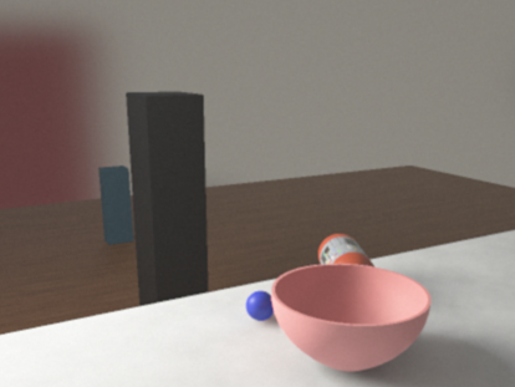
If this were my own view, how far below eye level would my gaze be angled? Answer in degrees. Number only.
13
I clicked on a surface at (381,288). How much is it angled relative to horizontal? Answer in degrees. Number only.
74
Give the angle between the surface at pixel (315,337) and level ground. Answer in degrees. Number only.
75
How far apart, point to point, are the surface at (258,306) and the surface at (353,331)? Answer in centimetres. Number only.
17.1
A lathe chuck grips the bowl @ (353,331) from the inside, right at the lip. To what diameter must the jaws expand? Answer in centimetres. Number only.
14.7
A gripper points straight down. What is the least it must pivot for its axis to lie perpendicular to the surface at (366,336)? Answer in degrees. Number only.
83
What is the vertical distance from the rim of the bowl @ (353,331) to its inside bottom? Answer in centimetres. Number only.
6.6
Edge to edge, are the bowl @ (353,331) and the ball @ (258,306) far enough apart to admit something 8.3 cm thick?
no
